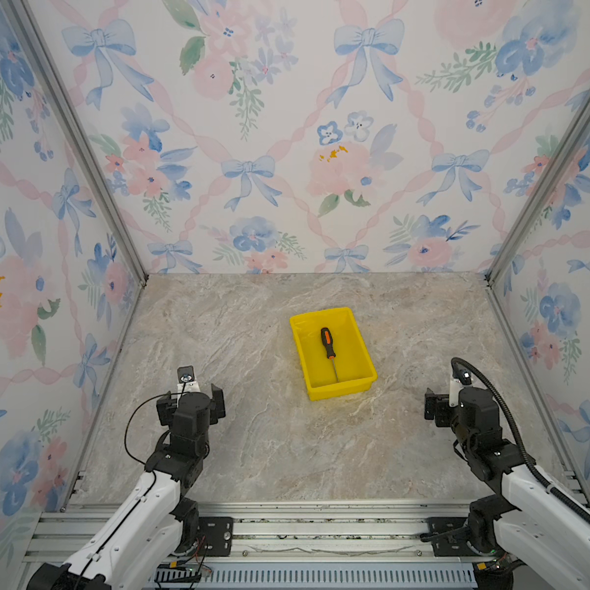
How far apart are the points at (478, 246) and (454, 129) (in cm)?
40.6
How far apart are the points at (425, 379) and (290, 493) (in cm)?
45.6
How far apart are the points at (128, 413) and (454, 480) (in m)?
0.80
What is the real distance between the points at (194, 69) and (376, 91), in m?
0.41
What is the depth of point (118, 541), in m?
0.48
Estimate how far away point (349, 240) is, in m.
1.16
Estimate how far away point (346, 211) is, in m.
1.07
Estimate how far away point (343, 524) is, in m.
0.78
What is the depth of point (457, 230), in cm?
112.5
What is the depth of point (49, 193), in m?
0.82
